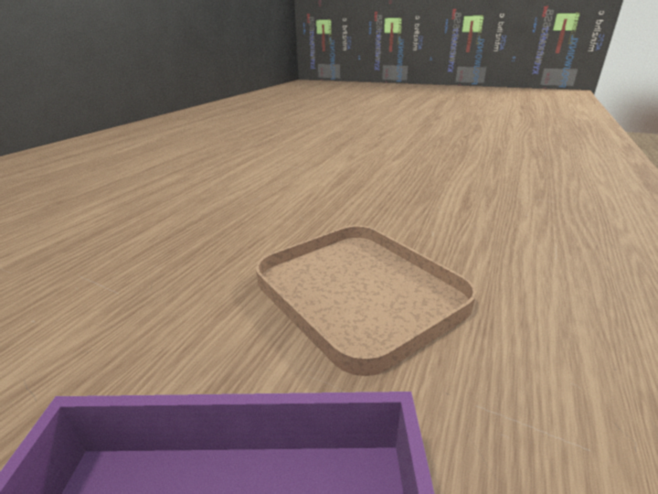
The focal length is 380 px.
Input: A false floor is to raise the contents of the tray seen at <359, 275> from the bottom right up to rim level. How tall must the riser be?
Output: 0.011m
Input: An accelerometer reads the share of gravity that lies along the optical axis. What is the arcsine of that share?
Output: 30°
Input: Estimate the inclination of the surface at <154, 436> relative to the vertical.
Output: 0°
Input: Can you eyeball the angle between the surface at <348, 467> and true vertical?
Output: 90°
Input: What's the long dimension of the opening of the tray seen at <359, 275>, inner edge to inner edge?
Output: 0.119m
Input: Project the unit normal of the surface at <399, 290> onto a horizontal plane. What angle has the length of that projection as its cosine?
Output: 90°
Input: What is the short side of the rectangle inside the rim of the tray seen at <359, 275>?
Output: 0.101m
